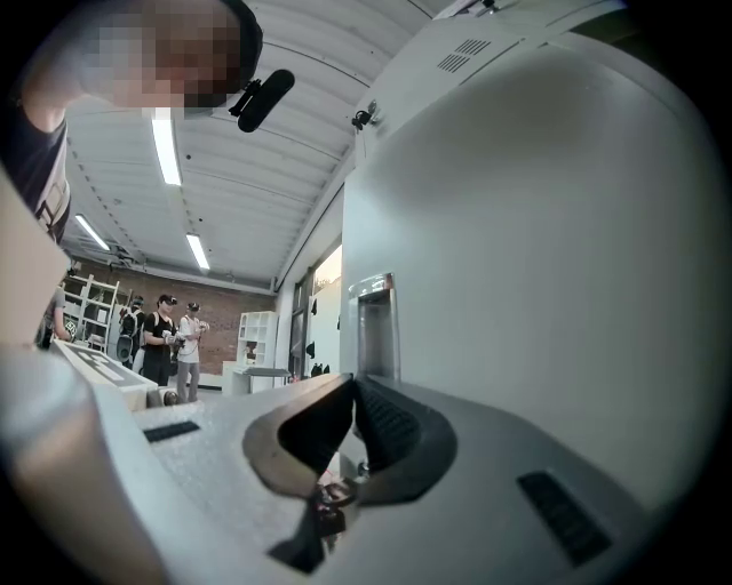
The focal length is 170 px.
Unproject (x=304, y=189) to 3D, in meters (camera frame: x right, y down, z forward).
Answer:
(-0.606, -1.199, 1.817)

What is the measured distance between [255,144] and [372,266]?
2008 millimetres

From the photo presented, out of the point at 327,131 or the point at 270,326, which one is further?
the point at 270,326

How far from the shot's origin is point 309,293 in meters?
2.980

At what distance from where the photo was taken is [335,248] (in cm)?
240.7

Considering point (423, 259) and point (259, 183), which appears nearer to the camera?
point (423, 259)

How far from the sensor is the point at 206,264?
2660mm

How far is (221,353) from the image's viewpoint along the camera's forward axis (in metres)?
3.263

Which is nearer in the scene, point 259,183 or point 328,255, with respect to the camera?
point 259,183

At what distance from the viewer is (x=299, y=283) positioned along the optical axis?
3804mm

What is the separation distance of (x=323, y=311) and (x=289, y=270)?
154.1 cm

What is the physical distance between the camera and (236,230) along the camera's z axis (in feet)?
7.770

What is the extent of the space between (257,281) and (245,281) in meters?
0.311

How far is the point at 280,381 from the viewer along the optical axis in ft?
9.205

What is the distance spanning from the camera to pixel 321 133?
120.9 cm

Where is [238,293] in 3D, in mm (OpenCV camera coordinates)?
(-2919, 50, 3807)

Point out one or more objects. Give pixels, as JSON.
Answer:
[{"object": "recessed handle", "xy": [374, 321]}]

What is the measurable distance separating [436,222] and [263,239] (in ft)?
10.368
